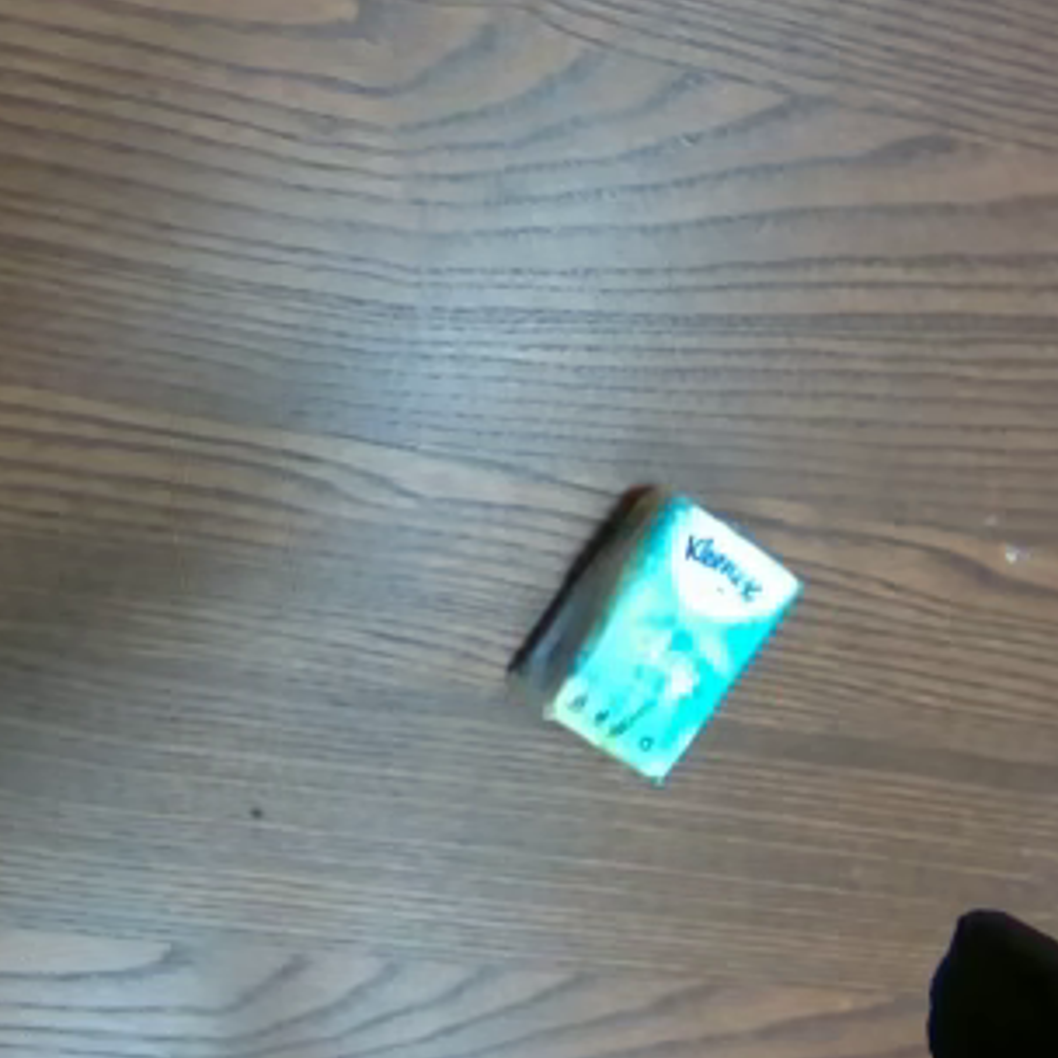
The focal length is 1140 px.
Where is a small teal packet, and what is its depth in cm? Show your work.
Position in the image: (659, 624)
Edge pixels: (580, 731), (730, 530)
Size in pixels = √((730 - 580)² + (731 - 530)²) = 251 px
Actual size ≈ 7.2 cm
Depth = focal length × actual size / size in pixels = 1140 × 7.2 / 251 = 32.7 cm
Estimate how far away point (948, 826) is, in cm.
38.7
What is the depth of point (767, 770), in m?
0.371
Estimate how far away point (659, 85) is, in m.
0.325
